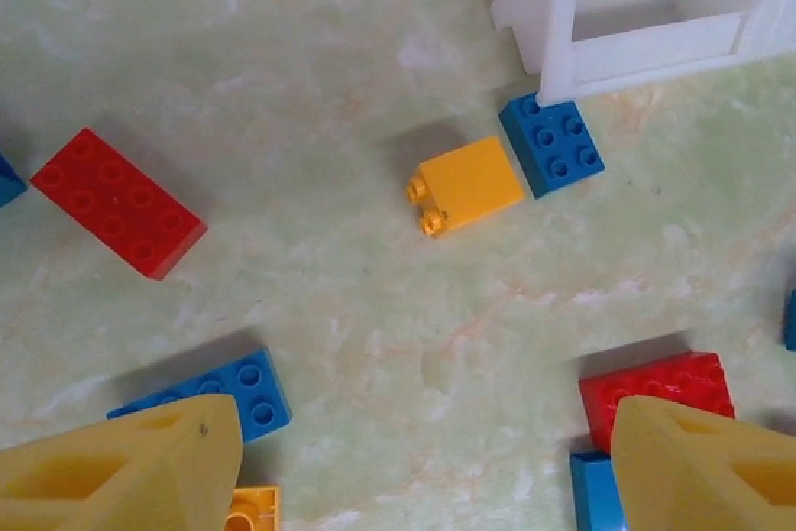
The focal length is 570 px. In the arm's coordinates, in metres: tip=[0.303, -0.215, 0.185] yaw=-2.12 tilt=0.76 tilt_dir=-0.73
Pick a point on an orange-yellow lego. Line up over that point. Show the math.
Orange-yellow lego: at (463, 187)
Going straight down, the gripper lands at: (360, 361)
Gap right in the image ≈ 0.038 m
Gap up in the image ≈ 0.075 m
Image right, in the arm's axes = (cos(yaw), sin(yaw)) = (cos(-2.12), sin(-2.12)) = (-0.522, -0.853)
Image up, in the arm's axes = (-sin(yaw), cos(yaw)) = (0.853, -0.522)
Move = gap right × image right + gap up × image up = 0.038 × (-0.522, -0.853) + 0.075 × (0.853, -0.522) = (0.044, -0.072) m
New position = tip + move = (0.303, -0.215) + (0.044, -0.072) = (0.347, -0.287) m
Distance to move = √(0.044² + (-0.072)²) = 0.084 m
Lined up before moving (within 0.02 m)? 0.084 ≥ 0.02, so no
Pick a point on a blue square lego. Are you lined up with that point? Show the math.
Blue square lego: at (552, 145)
Going straight down, the gripper lands at: (360, 361)
Gap right in the image ≈ 0.084 m
Gap up in the image ≈ 0.101 m
Image right, in the arm's axes = (cos(yaw), sin(yaw)) = (cos(-2.12), sin(-2.12)) = (-0.522, -0.853)
Image up, in the arm's axes = (-sin(yaw), cos(yaw)) = (0.853, -0.522)
Move = gap right × image right + gap up × image up = 0.084 × (-0.522, -0.853) + 0.101 × (0.853, -0.522) = (0.042, -0.124) m
New position = tip + move = (0.303, -0.215) + (0.042, -0.124) = (0.345, -0.339) m
Distance to move = √(0.042² + (-0.124)²) = 0.131 m
Lined up (within 0.02 m)? 0.131 ≥ 0.02, so no
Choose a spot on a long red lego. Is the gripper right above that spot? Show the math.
Long red lego: at (117, 200)
Going straight down, the gripper lands at: (360, 361)
Gap right in the image ≈ -0.105 m
Gap up in the image ≈ 0.064 m
Image right, in the arm's axes = (cos(yaw), sin(yaw)) = (cos(-2.12), sin(-2.12)) = (-0.522, -0.853)
Image up, in the arm's axes = (-sin(yaw), cos(yaw)) = (0.853, -0.522)
Move = gap right × image right + gap up × image up = -0.105 × (-0.522, -0.853) + 0.064 × (0.853, -0.522) = (0.109, 0.056) m
New position = tip + move = (0.303, -0.215) + (0.109, 0.056) = (0.412, -0.159) m
Distance to move = √(0.109² + 0.056²) = 0.123 m
Lined up (within 0.02 m)? 0.123 ≥ 0.02, so no
